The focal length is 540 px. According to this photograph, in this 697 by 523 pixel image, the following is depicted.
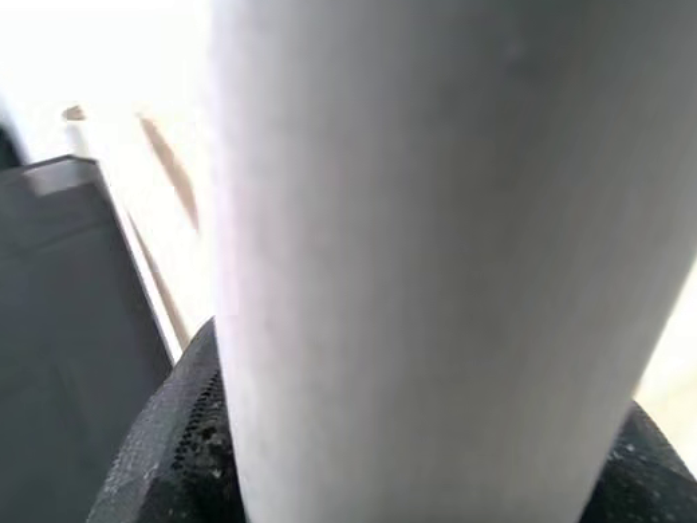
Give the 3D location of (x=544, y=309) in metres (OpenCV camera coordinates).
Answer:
(0.017, 0.004, 0.050)

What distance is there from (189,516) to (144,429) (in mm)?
12

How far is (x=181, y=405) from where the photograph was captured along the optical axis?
0.210 feet

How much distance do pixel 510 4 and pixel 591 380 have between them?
0.120ft

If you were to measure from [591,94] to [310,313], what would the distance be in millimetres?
30

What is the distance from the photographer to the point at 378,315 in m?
0.050

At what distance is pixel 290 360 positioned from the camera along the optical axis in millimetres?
56

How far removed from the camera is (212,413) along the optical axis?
6.4 centimetres

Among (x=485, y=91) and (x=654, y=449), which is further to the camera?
(x=654, y=449)

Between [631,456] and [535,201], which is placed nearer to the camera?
[535,201]

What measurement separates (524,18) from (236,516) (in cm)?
5.7

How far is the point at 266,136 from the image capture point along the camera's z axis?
4.8 centimetres

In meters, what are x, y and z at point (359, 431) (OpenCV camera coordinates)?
(0.001, 0.017, 0.057)

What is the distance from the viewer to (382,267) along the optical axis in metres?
0.048

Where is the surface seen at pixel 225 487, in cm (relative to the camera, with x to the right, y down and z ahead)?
(-1.4, 2.5, 6.1)

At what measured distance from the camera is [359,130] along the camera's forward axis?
0.143 ft

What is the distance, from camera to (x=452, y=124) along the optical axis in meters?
0.042

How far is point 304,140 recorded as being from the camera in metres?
0.046

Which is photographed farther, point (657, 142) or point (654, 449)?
point (654, 449)

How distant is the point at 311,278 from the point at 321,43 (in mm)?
20
